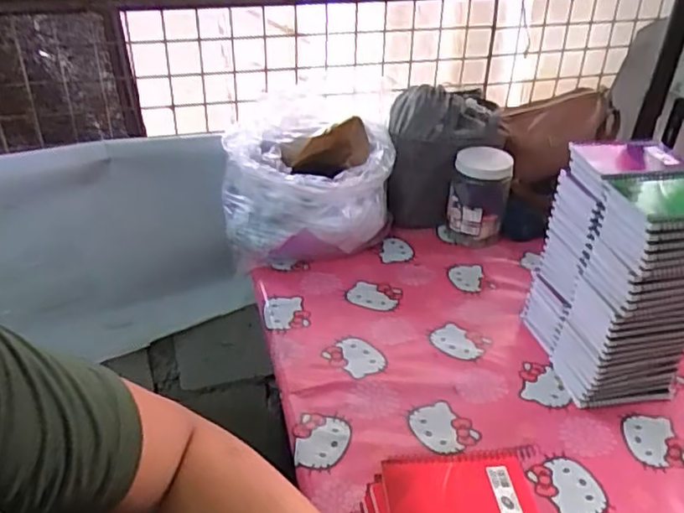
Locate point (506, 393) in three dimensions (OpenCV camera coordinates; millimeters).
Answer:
(216, 180, 813)

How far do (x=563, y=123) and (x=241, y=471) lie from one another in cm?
99.9

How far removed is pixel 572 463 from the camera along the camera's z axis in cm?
72.1

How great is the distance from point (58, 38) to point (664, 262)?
961mm

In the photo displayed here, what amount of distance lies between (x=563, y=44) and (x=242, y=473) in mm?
1126

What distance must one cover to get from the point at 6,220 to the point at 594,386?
37.65 inches

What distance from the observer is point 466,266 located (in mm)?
1045

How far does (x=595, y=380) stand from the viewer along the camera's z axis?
2.583 ft

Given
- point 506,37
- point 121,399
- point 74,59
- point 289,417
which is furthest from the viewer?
point 506,37

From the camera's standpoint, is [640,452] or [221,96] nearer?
[640,452]

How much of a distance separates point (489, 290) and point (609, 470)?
351 millimetres

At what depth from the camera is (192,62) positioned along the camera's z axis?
3.383 feet

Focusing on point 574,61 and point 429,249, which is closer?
point 429,249

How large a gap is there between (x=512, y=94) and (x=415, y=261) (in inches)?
17.67

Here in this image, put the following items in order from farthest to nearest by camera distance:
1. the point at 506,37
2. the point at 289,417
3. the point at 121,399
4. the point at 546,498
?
the point at 506,37 → the point at 289,417 → the point at 546,498 → the point at 121,399

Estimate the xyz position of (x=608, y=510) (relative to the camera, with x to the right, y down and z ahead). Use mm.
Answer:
(289, 275, 673)

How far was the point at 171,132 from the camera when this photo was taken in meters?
1.091

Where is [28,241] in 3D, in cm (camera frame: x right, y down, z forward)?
(-54.1, -2.5, 107.3)

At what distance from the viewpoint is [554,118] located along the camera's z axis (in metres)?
1.195

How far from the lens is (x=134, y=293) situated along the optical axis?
3.774 ft

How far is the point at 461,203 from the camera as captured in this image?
1089 mm

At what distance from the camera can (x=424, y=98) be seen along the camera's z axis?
103.8 cm
